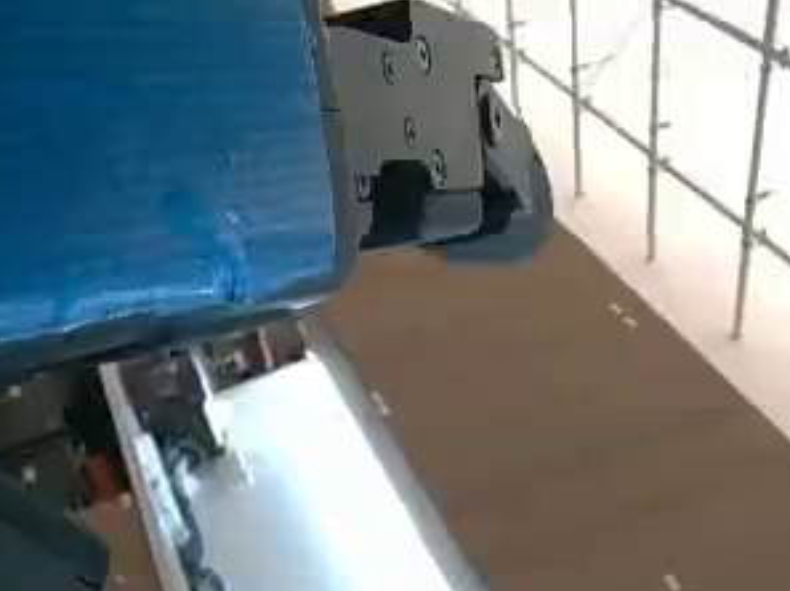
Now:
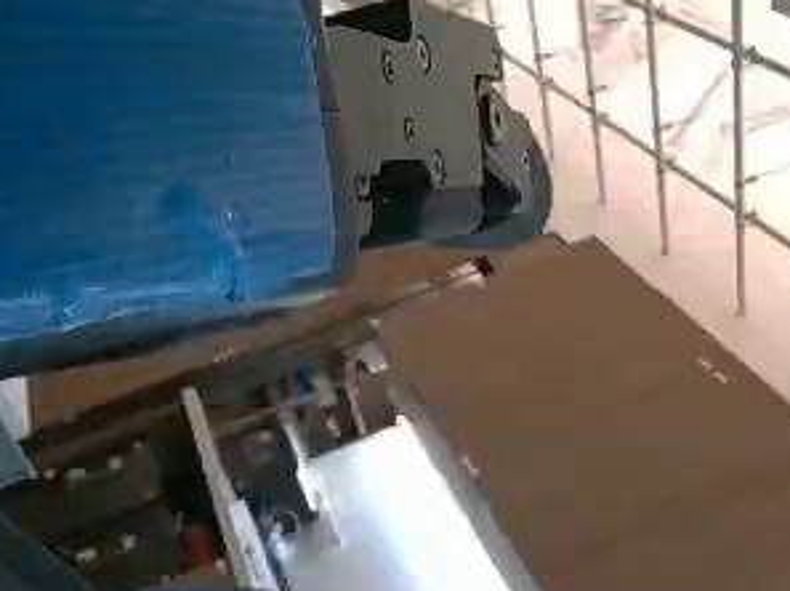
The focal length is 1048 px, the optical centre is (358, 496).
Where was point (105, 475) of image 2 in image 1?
[3, 403]
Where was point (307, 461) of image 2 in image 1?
[214, 395]
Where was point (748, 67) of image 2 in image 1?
[668, 10]
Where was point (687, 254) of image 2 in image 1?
[600, 196]
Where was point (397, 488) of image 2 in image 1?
[307, 427]
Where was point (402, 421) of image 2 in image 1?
[312, 357]
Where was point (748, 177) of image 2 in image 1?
[662, 122]
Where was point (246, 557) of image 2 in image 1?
[150, 491]
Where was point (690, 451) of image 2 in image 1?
[598, 395]
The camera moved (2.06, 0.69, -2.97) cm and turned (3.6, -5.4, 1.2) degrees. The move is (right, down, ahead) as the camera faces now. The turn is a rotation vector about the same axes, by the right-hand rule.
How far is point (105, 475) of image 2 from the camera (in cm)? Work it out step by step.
Same point in image 1: (3, 403)
Lens distortion: small
Without the rotation = (3, 403) rotated by (-3.6, 5.4, -1.2) degrees = (110, 477)
Shift in x = 110 - 105 = 5 px, too small to triangulate
Depth ≈ 324.1 cm
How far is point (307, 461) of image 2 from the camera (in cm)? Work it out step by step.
Same point in image 1: (214, 395)
Lens distortion: small
Without the rotation = (214, 395) rotated by (-3.6, 5.4, -1.2) degrees = (313, 464)
Shift in x = 313 - 307 = 6 px, too small to triangulate
Depth ≈ 349.1 cm
